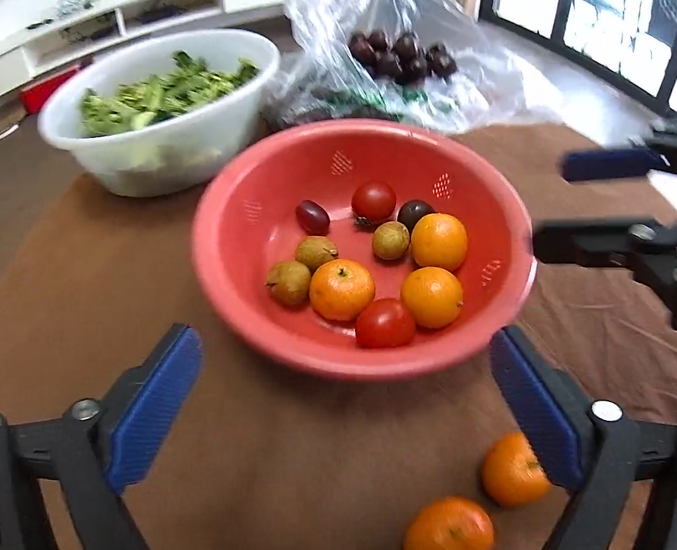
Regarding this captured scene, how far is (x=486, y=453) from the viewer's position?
0.182 meters

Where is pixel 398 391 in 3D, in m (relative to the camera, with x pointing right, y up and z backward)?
(0.033, -0.066, -0.207)

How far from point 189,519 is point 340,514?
0.253 ft

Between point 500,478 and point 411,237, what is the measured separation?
15.5cm

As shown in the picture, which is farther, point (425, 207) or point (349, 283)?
point (425, 207)

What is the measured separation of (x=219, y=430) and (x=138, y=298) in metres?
0.111

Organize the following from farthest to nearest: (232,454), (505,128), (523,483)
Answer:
(505,128)
(232,454)
(523,483)

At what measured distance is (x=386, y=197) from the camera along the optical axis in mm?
266

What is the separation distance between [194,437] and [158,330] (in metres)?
0.075

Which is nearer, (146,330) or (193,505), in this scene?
(193,505)

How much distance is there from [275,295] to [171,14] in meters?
1.860

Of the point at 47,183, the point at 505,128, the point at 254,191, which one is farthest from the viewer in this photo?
the point at 47,183

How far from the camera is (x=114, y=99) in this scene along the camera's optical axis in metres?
0.308

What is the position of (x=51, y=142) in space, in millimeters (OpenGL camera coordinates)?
(-222, 93, -221)

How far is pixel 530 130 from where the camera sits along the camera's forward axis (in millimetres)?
377

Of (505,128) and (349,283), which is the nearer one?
(349,283)

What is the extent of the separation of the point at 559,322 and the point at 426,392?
0.108 m

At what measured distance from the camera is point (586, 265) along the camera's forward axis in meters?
0.125

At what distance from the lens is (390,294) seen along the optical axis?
0.243 metres

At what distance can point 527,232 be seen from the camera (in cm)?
20.2

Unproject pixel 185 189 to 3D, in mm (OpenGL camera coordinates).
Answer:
(-132, 71, -305)

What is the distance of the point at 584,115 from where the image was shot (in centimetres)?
134.8

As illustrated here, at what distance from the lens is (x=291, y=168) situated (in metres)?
0.262
